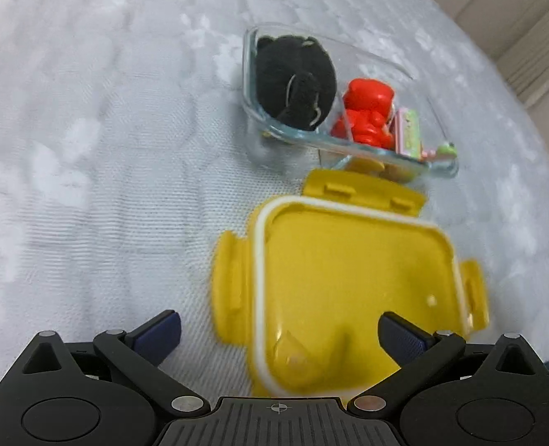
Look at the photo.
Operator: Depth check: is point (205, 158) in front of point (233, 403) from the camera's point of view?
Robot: no
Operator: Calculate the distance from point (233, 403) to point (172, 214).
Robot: around 15 cm
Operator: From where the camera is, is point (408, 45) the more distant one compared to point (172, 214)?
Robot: yes
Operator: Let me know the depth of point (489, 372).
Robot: around 6 cm
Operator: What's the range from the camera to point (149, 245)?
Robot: around 18 cm
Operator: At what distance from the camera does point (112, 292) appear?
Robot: around 16 cm
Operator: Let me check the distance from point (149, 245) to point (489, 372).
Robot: around 18 cm
